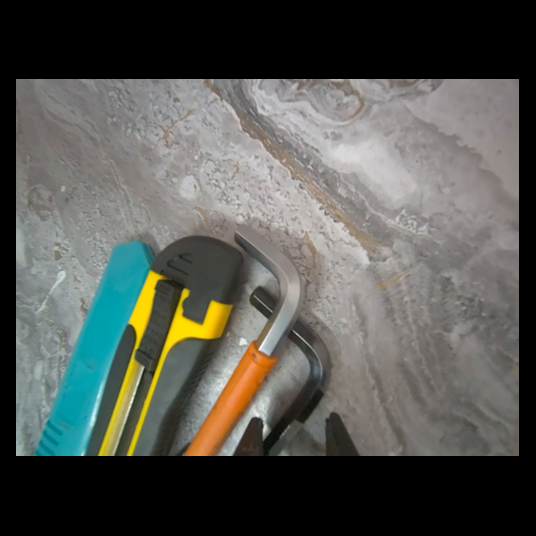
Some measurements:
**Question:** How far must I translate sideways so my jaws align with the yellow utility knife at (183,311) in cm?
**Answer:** left 3.9

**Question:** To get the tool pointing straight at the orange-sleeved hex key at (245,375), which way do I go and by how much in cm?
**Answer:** left 1.5 and up 2.0

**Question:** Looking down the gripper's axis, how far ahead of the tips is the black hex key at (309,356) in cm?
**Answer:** 1.4

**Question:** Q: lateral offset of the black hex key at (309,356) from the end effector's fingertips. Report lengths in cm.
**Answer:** right 0.9

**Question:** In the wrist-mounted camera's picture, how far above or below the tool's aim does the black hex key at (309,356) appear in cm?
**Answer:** up 2.2

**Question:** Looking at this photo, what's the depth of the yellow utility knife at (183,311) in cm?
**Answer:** 9.4

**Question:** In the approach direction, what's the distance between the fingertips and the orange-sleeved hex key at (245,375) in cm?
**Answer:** 0.7

